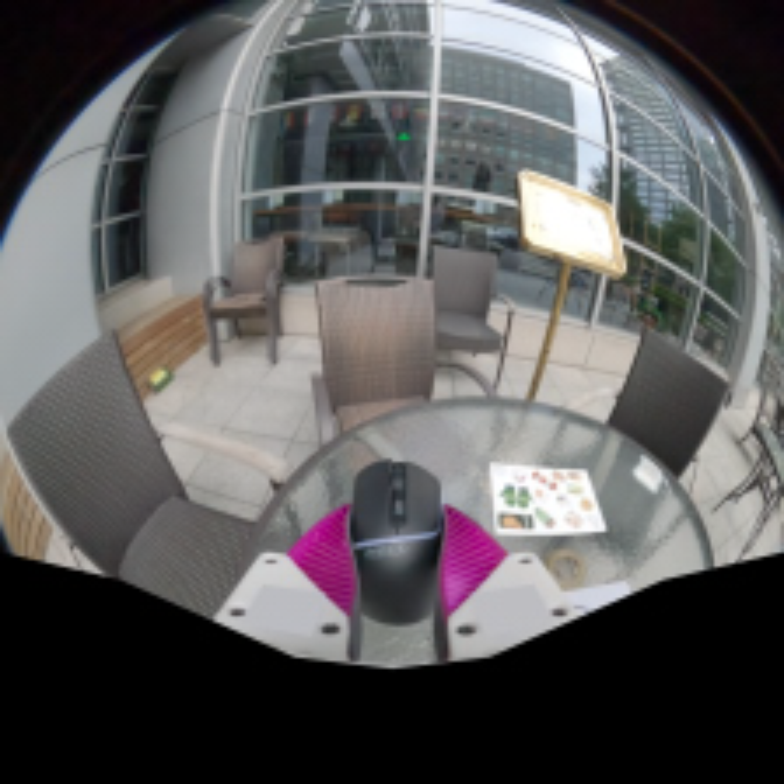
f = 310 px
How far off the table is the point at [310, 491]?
Approximately 0.0 centimeters
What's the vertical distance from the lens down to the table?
Approximately 39.5 centimeters
